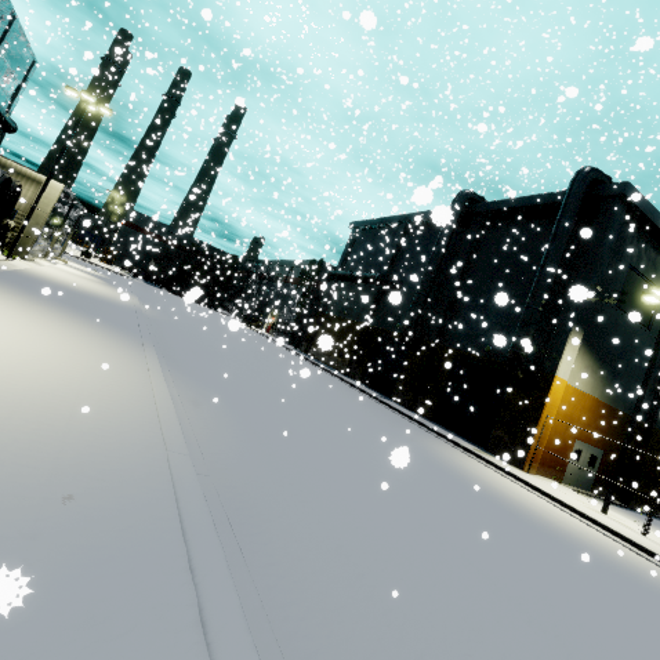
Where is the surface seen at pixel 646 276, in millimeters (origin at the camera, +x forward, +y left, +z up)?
(24379, -18682, 3145)

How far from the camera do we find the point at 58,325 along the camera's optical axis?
40.1ft

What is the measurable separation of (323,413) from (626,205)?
19455 mm

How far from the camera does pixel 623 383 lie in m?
24.7

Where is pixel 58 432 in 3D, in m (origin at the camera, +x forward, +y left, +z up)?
(5.82, 3.29, -1.23)

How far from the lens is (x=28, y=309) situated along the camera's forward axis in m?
12.6

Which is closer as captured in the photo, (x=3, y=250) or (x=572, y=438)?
(x=572, y=438)

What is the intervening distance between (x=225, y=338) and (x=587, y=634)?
26870 mm

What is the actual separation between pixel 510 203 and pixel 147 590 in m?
29.7

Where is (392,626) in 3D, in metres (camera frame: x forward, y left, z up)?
(4.95, -0.70, -3.16)

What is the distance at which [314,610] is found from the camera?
4.70 m

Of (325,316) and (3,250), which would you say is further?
(325,316)

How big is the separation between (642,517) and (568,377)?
32.9 feet

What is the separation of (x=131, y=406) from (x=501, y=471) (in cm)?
1700

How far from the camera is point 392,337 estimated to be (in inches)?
1410

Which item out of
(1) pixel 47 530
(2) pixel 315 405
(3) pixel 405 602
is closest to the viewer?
(1) pixel 47 530

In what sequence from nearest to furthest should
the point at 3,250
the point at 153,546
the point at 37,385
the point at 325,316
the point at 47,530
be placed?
the point at 47,530, the point at 153,546, the point at 37,385, the point at 3,250, the point at 325,316

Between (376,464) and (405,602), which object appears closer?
(405,602)

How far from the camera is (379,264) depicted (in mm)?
42313

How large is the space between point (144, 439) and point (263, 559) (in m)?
2.56

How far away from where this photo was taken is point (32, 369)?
25.8ft

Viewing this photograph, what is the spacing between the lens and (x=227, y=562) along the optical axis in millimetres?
4371

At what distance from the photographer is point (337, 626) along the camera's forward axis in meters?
4.61
